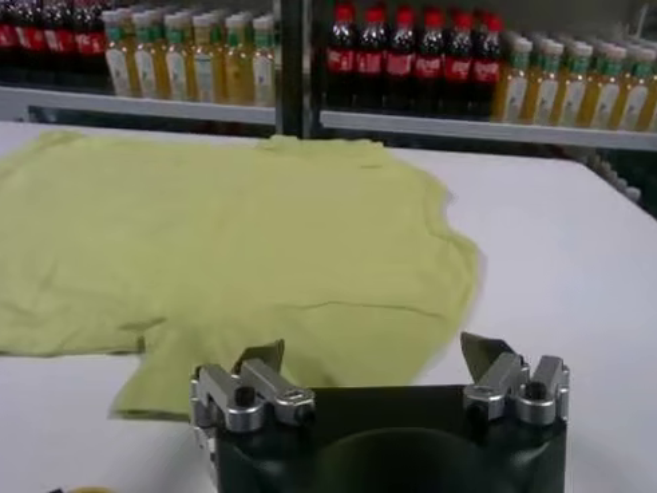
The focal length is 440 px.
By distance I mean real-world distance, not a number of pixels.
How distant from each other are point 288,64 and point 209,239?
71.2 cm

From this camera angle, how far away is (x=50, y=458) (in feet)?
0.729

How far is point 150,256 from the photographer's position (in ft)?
1.245

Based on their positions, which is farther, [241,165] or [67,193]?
[241,165]

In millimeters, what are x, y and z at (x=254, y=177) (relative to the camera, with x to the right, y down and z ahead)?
(-86, -82, 538)

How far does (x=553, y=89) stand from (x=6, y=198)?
3.610 feet

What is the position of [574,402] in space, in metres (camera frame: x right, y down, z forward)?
(0.148, 0.094, 0.252)

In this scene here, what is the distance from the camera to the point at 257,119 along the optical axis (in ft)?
3.767

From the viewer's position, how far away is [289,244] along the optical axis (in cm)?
40.4

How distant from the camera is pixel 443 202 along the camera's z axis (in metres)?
0.495

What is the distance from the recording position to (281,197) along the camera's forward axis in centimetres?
49.1

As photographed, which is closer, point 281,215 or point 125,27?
point 281,215

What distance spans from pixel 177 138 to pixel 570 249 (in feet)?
1.741

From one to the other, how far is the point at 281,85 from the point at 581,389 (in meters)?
0.922

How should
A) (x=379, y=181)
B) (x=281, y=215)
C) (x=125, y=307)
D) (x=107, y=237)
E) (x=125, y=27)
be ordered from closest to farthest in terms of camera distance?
(x=125, y=307) < (x=107, y=237) < (x=281, y=215) < (x=379, y=181) < (x=125, y=27)

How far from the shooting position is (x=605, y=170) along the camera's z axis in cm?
124.0

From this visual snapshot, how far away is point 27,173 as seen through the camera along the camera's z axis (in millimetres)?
525

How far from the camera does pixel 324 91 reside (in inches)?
43.77

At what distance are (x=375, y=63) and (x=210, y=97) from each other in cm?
42.5

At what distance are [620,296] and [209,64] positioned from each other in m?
1.060

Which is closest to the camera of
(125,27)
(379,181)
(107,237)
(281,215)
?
(107,237)

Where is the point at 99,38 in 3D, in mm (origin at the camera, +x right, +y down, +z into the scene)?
(-556, -508, 1132)

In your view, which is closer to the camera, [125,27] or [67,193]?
[67,193]
